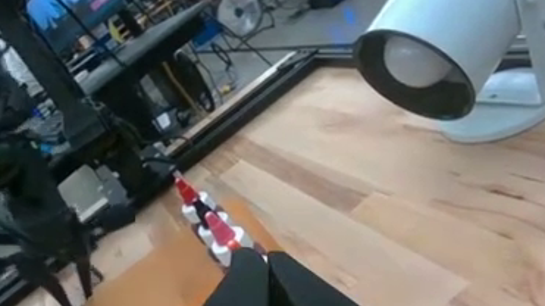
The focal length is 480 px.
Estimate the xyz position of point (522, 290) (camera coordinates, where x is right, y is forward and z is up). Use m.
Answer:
(0.154, 0.309, -0.086)

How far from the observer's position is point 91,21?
1216 millimetres

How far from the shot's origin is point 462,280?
13.27 inches

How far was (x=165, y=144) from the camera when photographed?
2.887 ft

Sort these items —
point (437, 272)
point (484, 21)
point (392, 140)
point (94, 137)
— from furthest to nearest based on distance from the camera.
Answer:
point (94, 137) > point (392, 140) > point (484, 21) > point (437, 272)

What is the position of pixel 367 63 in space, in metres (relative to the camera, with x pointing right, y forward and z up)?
(0.083, 0.443, 0.078)

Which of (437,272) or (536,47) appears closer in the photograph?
(437,272)

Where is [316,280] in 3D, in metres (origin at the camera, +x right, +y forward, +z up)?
(0.008, 0.088, -0.023)

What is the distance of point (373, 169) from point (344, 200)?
0.048 m

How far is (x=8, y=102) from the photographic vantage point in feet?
1.568

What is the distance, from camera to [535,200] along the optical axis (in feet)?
1.194

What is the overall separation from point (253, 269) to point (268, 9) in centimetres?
526.2

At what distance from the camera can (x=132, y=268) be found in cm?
44.0

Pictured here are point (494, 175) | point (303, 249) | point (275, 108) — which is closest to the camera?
point (494, 175)

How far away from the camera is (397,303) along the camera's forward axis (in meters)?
0.347

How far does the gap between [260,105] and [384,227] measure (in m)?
0.441

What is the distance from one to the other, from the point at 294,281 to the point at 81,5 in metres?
1.290

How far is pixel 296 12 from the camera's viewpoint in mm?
5242

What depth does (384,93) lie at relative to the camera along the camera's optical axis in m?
0.461

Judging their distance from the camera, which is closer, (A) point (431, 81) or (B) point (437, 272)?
(B) point (437, 272)

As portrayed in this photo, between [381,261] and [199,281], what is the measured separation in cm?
19.2

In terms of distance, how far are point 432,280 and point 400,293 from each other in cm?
2.4

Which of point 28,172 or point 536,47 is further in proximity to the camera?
point 28,172
